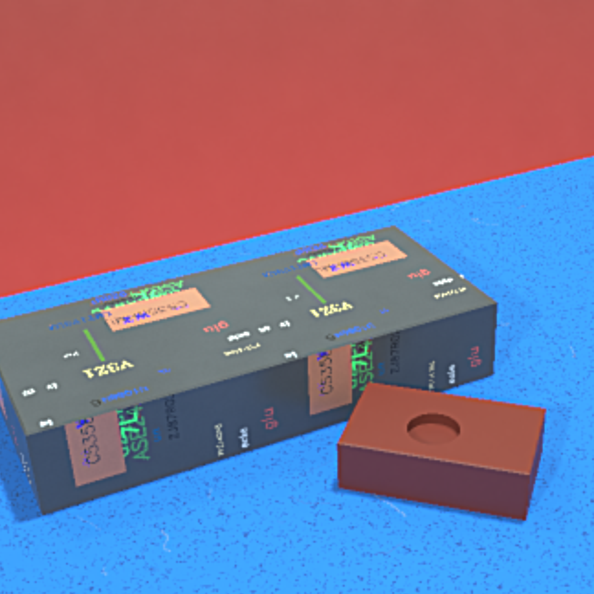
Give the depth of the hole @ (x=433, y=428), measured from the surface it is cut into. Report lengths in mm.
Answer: 4
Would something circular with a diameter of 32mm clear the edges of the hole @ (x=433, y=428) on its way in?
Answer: No
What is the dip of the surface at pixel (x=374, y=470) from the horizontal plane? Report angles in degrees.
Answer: 90
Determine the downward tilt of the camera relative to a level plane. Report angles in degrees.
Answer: 29
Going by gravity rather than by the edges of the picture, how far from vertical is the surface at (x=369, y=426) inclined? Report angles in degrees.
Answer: 90
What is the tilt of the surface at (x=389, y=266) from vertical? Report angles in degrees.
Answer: 90
